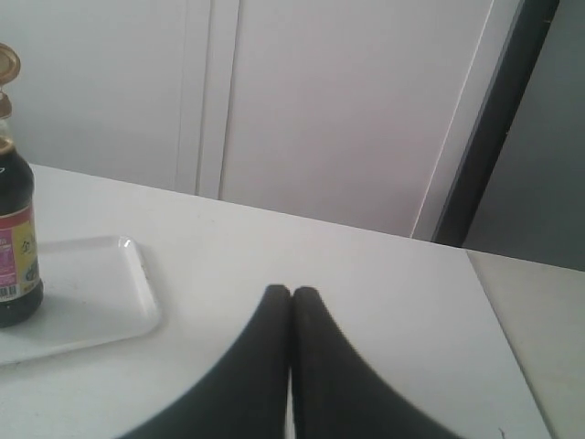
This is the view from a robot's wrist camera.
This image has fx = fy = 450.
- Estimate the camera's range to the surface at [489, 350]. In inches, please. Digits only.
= 21.4
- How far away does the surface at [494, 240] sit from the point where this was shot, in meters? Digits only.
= 1.075
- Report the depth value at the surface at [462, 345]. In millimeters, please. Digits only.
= 545
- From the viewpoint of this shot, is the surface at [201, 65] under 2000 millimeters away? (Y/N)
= Y
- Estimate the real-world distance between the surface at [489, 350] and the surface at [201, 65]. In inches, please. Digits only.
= 31.6
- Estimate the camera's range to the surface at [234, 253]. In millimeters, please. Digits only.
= 634
